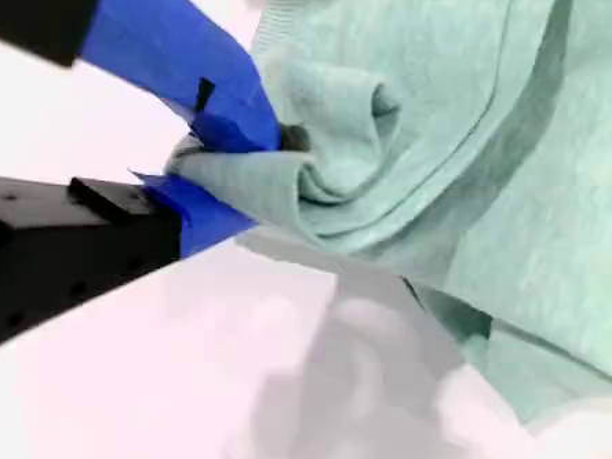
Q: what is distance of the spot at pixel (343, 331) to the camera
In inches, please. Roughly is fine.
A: I'd say 6 inches.
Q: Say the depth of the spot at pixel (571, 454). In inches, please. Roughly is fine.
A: Its depth is about 4 inches.
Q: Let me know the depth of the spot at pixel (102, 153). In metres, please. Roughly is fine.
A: Roughly 0.21 metres from the viewpoint.
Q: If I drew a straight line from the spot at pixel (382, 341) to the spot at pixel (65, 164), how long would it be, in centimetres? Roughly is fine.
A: 16 centimetres or so.
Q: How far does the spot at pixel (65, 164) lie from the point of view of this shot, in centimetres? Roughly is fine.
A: I'd say 23 centimetres.
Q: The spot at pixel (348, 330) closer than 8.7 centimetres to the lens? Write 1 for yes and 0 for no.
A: 0
